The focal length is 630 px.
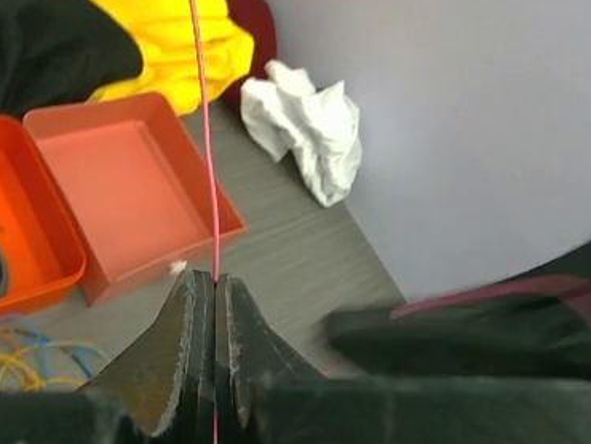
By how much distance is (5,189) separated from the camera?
1.989 ft

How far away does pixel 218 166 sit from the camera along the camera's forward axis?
0.81 metres

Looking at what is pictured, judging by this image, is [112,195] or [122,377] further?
[112,195]

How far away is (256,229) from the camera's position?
0.79 metres

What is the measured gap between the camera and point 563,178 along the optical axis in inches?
30.50

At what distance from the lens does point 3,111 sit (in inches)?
23.58

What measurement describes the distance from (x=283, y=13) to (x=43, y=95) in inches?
18.53

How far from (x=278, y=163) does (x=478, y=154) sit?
0.26 meters

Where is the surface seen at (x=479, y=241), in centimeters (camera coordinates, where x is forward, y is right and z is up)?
(85.8, 24.1, -2.6)

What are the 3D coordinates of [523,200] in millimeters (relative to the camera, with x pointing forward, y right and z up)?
(811, 280, 27)

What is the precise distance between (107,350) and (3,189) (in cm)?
19.4

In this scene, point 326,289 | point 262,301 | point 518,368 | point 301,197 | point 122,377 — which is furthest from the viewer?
point 301,197

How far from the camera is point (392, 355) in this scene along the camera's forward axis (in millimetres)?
243

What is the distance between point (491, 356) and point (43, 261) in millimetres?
477

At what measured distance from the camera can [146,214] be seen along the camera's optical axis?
0.69 m

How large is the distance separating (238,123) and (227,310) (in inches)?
30.57

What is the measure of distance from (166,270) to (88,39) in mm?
288

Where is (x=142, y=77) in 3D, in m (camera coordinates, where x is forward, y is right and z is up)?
(0.766, -0.191, 0.181)

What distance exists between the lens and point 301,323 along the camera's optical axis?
2.475 feet

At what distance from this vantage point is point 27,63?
631 millimetres

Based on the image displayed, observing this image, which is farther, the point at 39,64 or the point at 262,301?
the point at 262,301

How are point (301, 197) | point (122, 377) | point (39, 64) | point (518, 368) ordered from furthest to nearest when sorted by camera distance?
point (301, 197)
point (39, 64)
point (518, 368)
point (122, 377)

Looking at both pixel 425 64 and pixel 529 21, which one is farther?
pixel 425 64
